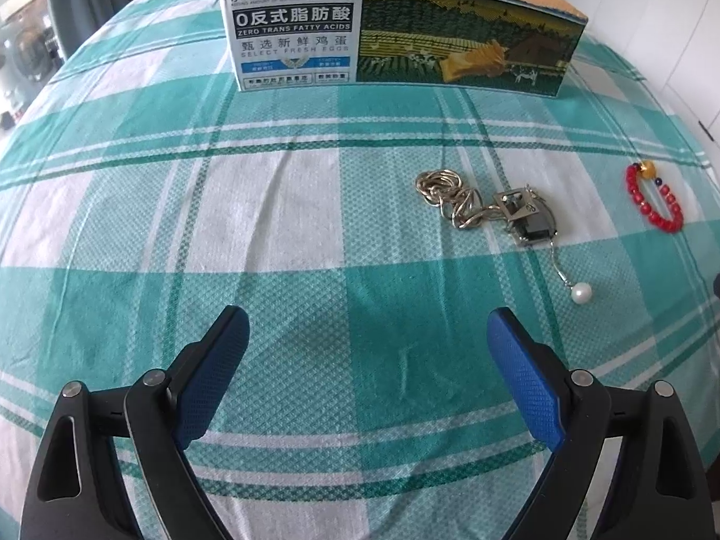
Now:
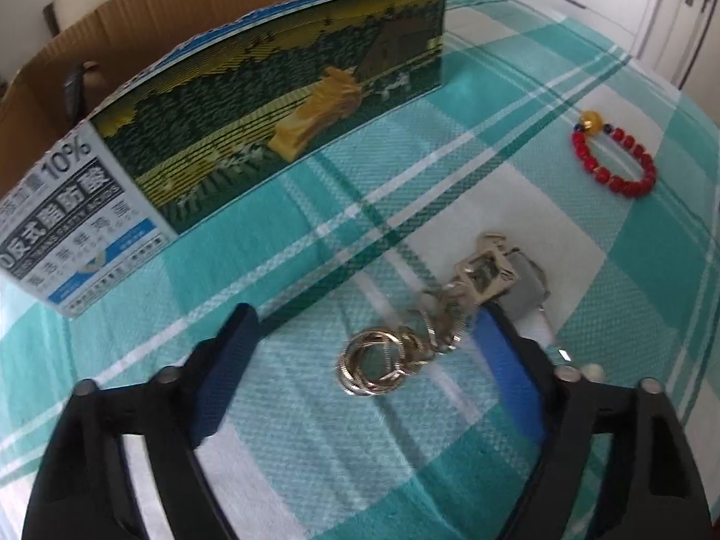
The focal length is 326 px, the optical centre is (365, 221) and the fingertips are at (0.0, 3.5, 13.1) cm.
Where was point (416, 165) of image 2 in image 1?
[518, 122]
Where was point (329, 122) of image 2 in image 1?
[478, 73]
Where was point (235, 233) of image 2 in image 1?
[394, 98]
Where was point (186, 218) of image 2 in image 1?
[368, 74]
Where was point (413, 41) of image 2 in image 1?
[548, 54]
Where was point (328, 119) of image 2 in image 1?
[479, 71]
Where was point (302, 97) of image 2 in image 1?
[472, 47]
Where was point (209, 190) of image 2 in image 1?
[393, 66]
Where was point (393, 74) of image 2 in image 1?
[528, 68]
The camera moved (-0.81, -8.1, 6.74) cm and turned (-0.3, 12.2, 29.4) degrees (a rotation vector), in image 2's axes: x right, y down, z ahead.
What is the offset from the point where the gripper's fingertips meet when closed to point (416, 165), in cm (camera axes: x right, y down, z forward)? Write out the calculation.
Match in image 1: (518, 122)
Lens distortion: too large to triangulate
Depth by eye: about 16.1 cm
Right of the camera = (x - centre x) * depth / focal length = (416 - 365) * 16.1 / 326 = 2.5 cm
Down from the camera = (y - centre y) * depth / focal length = (165 - 221) * 16.1 / 326 = -2.8 cm
From the fingertips = (right, down, depth) - fingertips = (2.5, -2.8, 16.1) - (0.0, 3.5, 13.1) = (2.5, -6.3, 3.0) cm
Between the fingers? no
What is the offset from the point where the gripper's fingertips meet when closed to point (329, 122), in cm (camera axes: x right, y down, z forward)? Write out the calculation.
Match in image 1: (478, 73)
Lens distortion: too large to triangulate
Depth by eye: about 16.2 cm
Right of the camera: about -1.9 cm
Down from the camera: about -5.1 cm
From the fingertips = (right, down, depth) - fingertips = (-1.9, -5.1, 16.2) - (0.0, 3.5, 13.1) = (-1.9, -8.6, 3.1) cm
Between the fingers? no
